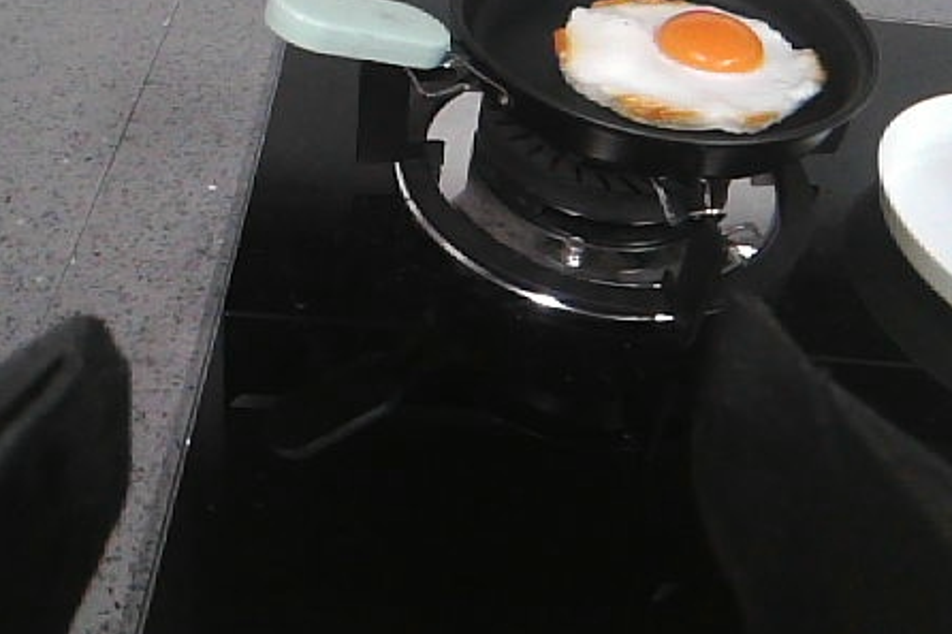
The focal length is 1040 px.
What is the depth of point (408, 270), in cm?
40.7
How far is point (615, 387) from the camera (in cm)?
36.9
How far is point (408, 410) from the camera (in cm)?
35.3
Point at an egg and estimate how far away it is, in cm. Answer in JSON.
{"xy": [664, 62], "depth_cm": 40.4}
